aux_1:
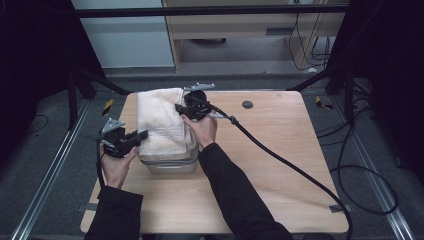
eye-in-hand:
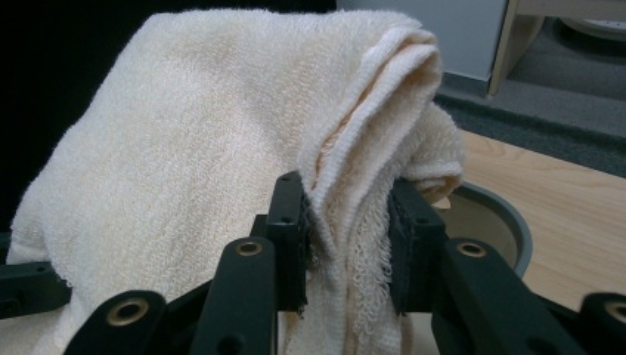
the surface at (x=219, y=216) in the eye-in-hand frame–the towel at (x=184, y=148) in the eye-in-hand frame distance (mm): 28
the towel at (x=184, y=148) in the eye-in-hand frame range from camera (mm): 108
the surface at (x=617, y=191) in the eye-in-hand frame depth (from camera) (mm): 284
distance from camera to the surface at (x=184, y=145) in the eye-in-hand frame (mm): 108
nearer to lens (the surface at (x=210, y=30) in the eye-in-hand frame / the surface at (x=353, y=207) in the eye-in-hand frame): surface at (x=353, y=207) in the eye-in-hand frame
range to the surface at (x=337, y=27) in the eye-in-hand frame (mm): 85
